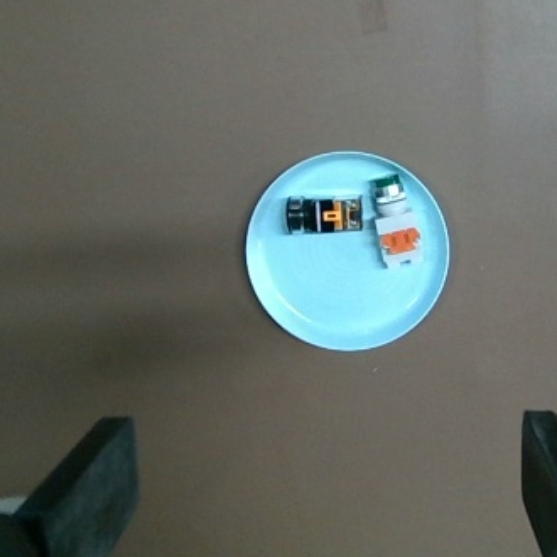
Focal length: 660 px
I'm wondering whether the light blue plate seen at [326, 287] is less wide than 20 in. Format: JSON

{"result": true}

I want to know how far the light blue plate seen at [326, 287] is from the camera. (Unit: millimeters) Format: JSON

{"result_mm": 609}

